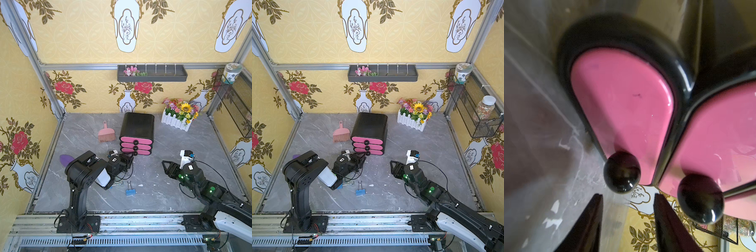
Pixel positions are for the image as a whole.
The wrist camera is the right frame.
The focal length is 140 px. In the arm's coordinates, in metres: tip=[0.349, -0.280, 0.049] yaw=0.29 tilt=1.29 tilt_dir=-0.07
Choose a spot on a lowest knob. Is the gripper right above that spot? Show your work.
Lowest knob: at (621, 172)
Going straight down, the gripper lands at: (571, 182)
Offset right in the picture ~ 0.016 m
Offset up in the picture ~ 0.005 m
Picture right, in the arm's axes = (cos(yaw), sin(yaw)) = (cos(0.29), sin(0.29)) = (0.958, 0.286)
Picture up, in the arm's axes = (-sin(yaw), cos(yaw)) = (-0.286, 0.958)
Move = offset right * picture right + offset up * picture up = 0.016 * (0.958, 0.286) + 0.005 * (-0.286, 0.958) = (0.014, 0.009) m
Target = tip + move = (0.349, -0.280) + (0.014, 0.009) = (0.363, -0.271) m
Length of the move = sqrt(0.014**2 + 0.009**2) = 0.017 m
Lined up (within 0.02 m)? 0.017 < 0.02, so yes
